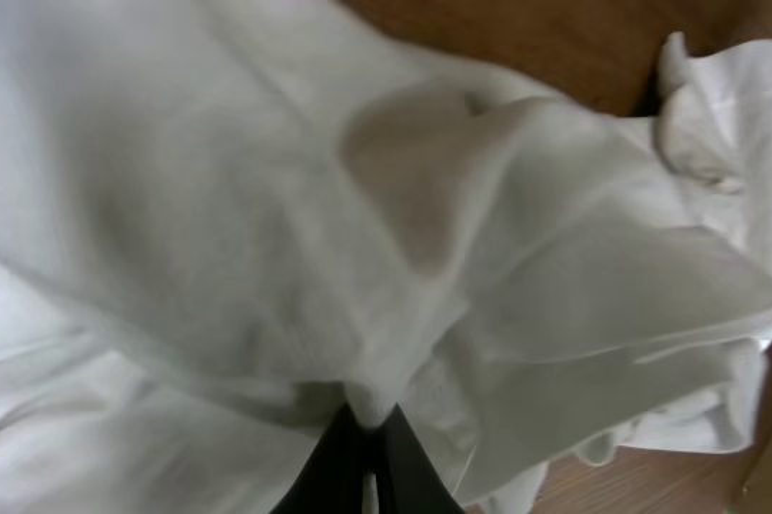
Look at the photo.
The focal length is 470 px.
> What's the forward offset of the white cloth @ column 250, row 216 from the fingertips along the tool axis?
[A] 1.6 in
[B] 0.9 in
B
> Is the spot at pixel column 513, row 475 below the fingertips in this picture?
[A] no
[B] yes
B
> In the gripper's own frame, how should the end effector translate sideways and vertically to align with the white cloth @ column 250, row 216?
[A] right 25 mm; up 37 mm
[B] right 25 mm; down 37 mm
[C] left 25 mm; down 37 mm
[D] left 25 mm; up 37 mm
D
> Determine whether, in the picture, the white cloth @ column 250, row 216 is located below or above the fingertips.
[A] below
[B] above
B
